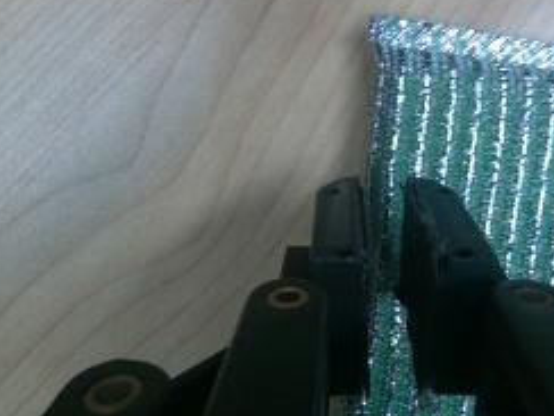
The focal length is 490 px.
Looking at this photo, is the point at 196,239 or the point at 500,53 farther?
the point at 196,239

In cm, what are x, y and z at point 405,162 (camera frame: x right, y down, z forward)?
(2.9, -1.0, 10.7)

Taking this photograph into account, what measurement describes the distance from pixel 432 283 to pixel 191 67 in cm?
8.3

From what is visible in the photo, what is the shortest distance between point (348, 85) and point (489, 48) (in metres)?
0.04

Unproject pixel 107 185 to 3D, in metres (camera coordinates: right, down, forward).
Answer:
(-0.042, -0.006, 0.128)

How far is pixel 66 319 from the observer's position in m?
0.13

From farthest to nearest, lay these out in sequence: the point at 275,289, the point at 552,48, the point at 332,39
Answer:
the point at 332,39 > the point at 552,48 > the point at 275,289

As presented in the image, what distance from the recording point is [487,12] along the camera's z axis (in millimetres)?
123

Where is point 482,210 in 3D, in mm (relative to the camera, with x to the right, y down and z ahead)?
(47, 1, 107)

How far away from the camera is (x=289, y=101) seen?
126mm

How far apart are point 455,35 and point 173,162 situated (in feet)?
0.24

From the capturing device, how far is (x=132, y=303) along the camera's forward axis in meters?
0.13

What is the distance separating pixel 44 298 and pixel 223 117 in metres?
0.06

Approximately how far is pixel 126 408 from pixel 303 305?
0.084ft

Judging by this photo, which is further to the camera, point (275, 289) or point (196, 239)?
point (196, 239)

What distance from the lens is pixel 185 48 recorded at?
0.13m

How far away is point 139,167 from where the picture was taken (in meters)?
0.13

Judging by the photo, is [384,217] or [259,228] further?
[259,228]

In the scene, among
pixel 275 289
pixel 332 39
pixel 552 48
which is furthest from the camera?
pixel 332 39

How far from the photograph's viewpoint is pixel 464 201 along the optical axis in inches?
4.21

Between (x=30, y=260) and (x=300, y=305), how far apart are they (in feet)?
0.29

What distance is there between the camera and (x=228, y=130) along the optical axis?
4.99 inches

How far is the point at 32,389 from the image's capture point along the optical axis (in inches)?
5.17
